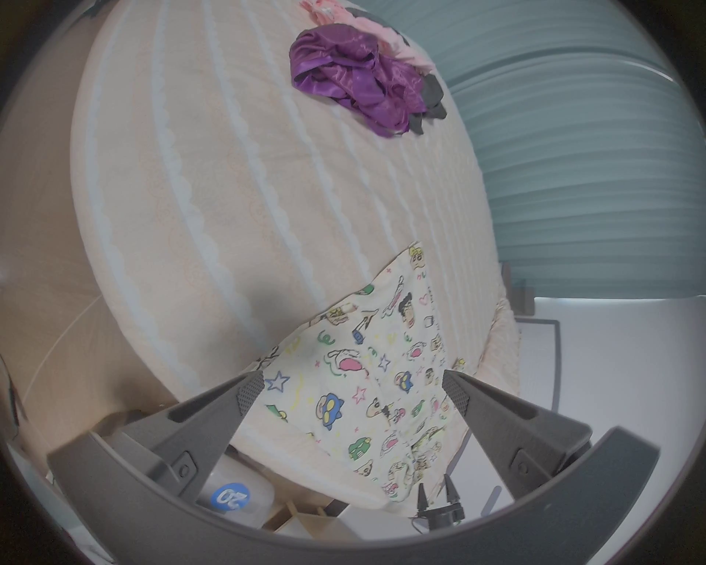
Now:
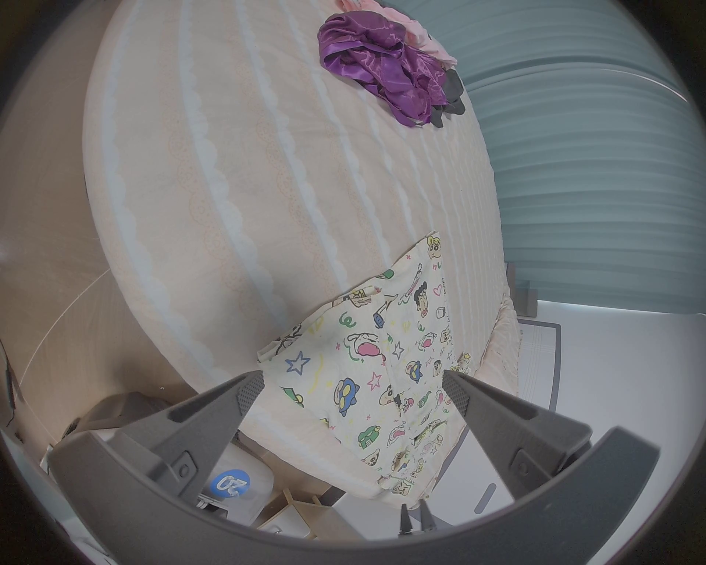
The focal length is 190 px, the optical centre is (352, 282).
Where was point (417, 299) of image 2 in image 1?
[402, 310]
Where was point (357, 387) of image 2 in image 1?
[342, 402]
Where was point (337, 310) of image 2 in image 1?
[314, 329]
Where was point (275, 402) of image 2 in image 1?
[260, 418]
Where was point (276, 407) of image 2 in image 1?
[261, 423]
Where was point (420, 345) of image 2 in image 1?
[409, 356]
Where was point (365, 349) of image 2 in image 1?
[347, 365]
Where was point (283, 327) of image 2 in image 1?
[263, 348]
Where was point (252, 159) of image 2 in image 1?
[224, 191]
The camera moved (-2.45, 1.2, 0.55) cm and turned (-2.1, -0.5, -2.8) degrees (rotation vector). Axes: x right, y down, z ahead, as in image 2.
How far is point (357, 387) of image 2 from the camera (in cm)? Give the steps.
Match in image 1: (342, 402)
Lens distortion: too large to triangulate
Depth by eye ≈ 21.4 cm
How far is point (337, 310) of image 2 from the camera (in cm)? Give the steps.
Match in image 1: (314, 329)
Lens distortion: small
With the camera's turn undone = (314, 329) rotated by (2.1, 0.5, 2.8) degrees = (314, 320)
Shift in x = 314 - 337 = -23 px
Pixels from centre = 314 - 352 = -38 px
Depth = (focal length · move right - pixels from centre · move ahead) / shift = (190 · (-2.45) - (-38) · 0.55) / (-23) = (-465.5 - (-20.9)) / (-23) = -444.6 / (-23) = 19.3 cm
